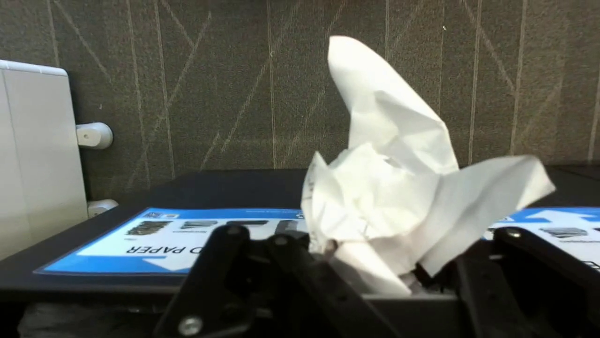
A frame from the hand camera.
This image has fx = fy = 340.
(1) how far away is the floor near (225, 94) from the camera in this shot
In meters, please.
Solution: Around 0.938m.
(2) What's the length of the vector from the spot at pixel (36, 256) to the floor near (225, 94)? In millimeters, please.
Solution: Close to 633mm.
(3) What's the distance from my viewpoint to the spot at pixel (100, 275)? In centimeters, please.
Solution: 34.3cm or so.
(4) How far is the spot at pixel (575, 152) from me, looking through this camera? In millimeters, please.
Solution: I'd say 883mm.
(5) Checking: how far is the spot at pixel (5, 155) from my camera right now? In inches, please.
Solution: Estimated at 29.8in.
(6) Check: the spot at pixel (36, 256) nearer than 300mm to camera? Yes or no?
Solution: no
